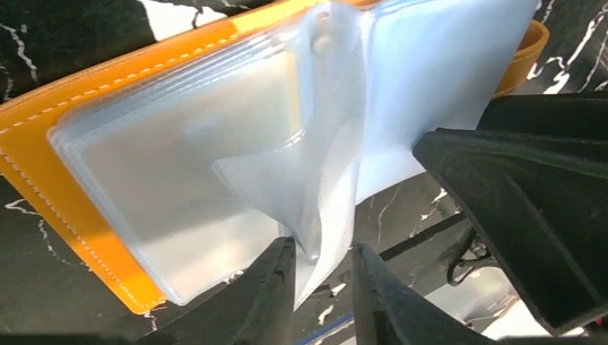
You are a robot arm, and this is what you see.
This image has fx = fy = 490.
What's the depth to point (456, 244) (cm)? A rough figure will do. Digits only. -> 37
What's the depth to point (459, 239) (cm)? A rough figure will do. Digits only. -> 37
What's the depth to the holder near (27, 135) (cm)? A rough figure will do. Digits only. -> 10
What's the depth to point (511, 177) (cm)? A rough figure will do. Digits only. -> 16
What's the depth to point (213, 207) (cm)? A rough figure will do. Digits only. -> 15
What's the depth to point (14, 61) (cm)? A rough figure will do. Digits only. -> 9
